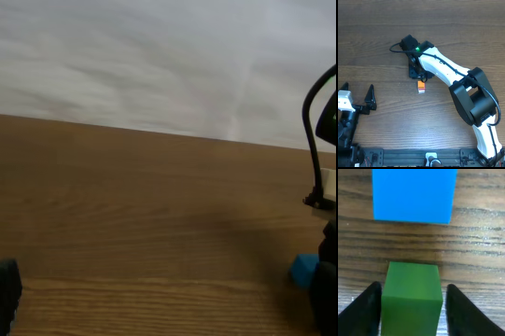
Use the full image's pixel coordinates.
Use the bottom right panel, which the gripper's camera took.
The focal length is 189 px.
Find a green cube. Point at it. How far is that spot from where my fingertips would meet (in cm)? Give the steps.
Where the fingertips would meet: pixel (412, 292), depth: about 9.9 cm
Green cube: pixel (412, 301), depth: about 7.7 cm
Ahead = object depth - fingertip depth = 7.7 - 9.9 = -2.2 cm
Right of the fingertips: about 0.0 cm
Down from the fingertips: about -0.3 cm
Straight-line distance = sqrt(ahead^2 + right^2 + down^2) = sqrt((-2.2)^2 + 0.0^2 + (-0.3)^2) = 2.2 cm
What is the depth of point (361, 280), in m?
0.11
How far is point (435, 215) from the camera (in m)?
0.06
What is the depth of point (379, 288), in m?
0.09
